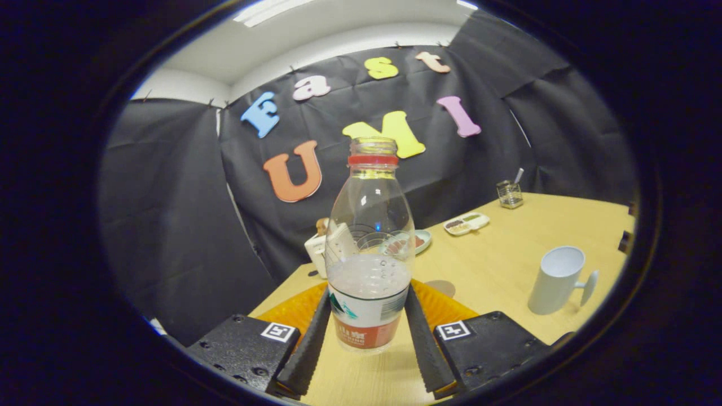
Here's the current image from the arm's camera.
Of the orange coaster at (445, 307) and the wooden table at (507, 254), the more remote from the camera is the wooden table.
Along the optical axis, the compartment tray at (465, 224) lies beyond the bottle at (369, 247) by 510mm.
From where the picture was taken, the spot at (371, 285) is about 99mm away.
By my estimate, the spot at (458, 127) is 797mm from the camera.
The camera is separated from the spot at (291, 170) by 868mm.
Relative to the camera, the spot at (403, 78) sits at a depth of 826mm.
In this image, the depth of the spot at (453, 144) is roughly 795mm.
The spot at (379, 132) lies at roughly 837mm from the camera.
